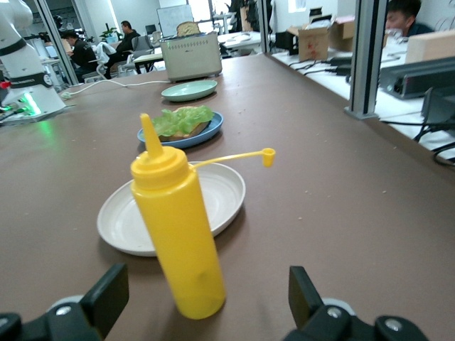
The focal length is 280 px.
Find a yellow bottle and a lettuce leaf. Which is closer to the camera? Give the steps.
Yellow bottle: pixel (166, 191), depth ≈ 17.6 cm
Lettuce leaf: pixel (180, 122), depth ≈ 61.7 cm
Depths: 17.6 < 61.7
Closer to the camera: yellow bottle
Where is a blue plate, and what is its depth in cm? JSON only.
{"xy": [212, 131], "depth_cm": 57.4}
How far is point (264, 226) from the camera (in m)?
0.333
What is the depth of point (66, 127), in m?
0.858
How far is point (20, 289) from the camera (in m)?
0.300
